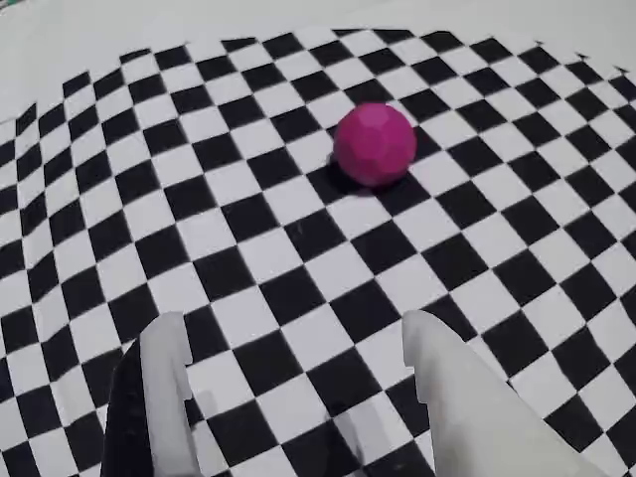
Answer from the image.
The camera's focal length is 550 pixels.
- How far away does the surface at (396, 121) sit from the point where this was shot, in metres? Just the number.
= 0.212
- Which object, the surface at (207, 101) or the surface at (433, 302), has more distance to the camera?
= surface at (207, 101)
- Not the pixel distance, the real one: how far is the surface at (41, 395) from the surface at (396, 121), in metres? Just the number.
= 0.185
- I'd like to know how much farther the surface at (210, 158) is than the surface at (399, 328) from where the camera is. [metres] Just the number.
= 0.045
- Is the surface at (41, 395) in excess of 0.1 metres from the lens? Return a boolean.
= True
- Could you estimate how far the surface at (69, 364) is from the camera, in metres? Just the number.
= 0.183
